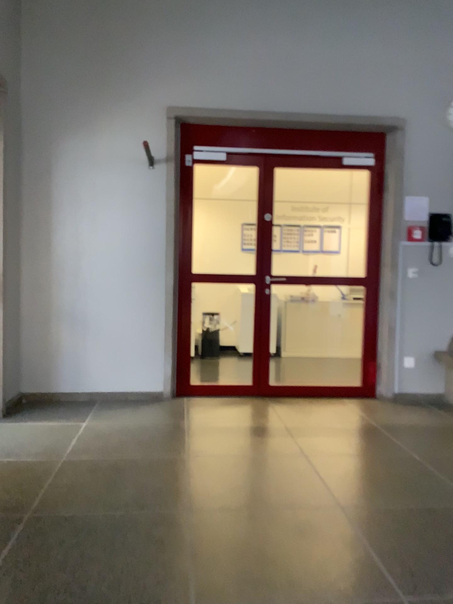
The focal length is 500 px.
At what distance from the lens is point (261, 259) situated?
445cm

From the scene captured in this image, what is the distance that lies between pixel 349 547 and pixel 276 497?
49 centimetres

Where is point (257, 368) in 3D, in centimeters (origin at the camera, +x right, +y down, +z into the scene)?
(29, 66, 448)

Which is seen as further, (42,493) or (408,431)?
(408,431)

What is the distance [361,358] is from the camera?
4.63m

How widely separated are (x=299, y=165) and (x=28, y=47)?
8.03ft

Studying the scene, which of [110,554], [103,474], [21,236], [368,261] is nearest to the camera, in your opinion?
[110,554]

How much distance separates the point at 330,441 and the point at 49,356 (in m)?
2.40

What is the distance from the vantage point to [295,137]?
4.36m

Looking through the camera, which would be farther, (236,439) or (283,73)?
(283,73)

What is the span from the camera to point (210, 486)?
8.34 feet

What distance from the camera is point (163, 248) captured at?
4.24 metres

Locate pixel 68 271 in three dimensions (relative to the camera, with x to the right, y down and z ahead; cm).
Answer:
(-132, -20, 419)

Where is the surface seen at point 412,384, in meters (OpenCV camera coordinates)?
(1.70, 0.81, 4.51)

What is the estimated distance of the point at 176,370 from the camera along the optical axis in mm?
4305

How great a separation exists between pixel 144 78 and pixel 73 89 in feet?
1.94

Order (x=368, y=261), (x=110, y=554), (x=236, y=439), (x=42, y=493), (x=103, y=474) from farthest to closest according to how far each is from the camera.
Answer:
(x=368, y=261)
(x=236, y=439)
(x=103, y=474)
(x=42, y=493)
(x=110, y=554)

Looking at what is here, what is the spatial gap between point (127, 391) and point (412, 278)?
2.71 meters

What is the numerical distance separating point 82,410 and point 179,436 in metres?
0.98

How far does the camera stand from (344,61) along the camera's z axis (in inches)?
169

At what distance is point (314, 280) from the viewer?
452 centimetres

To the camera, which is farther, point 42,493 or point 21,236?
point 21,236

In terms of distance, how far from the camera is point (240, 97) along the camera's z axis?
4.24 m
